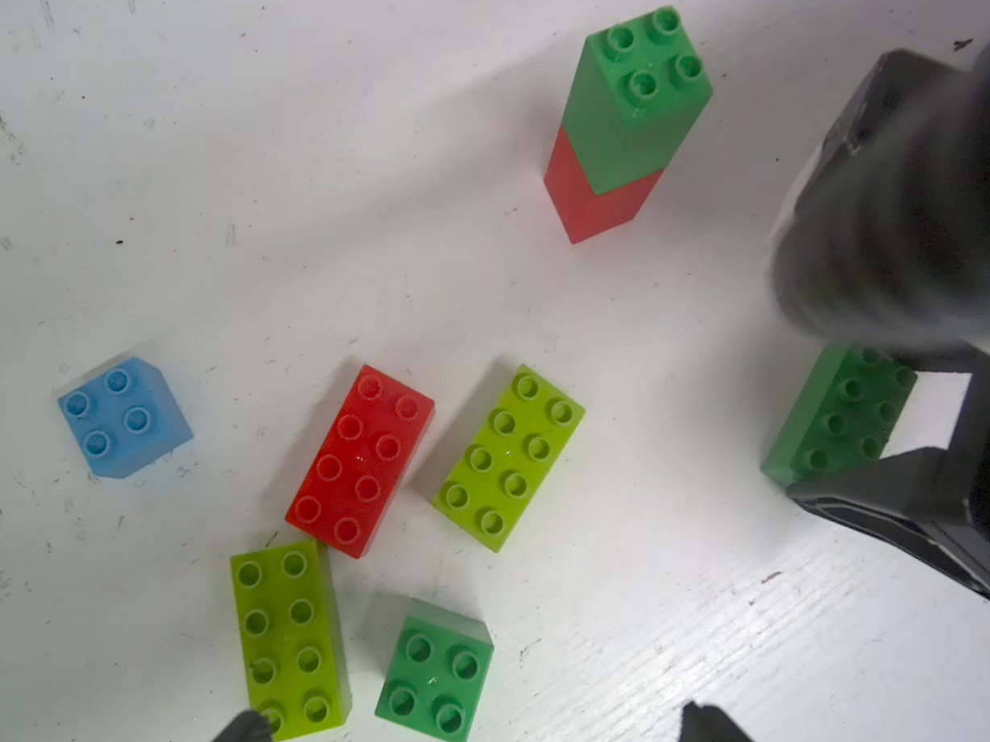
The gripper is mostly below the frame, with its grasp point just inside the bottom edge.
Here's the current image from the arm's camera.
<question>The dark green brick at (837, 417) or the small green brick at (435, 673): which one is nearer the fingertips? Reply in plain English.</question>
<answer>Weighing the dark green brick at (837, 417) against the small green brick at (435, 673), the one closer to the hand is the small green brick.</answer>
